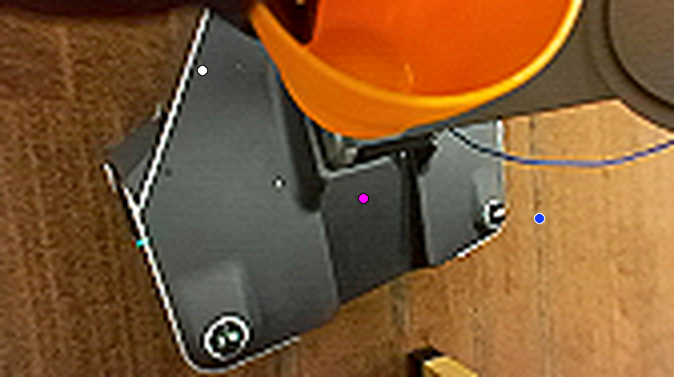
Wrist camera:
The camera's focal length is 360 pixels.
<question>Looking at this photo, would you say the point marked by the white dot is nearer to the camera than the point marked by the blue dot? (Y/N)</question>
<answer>Y.</answer>
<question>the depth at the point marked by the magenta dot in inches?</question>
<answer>Approximately 23.3 in.</answer>
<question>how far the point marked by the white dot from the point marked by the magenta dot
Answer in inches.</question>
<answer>Approximately 11.9 in.</answer>
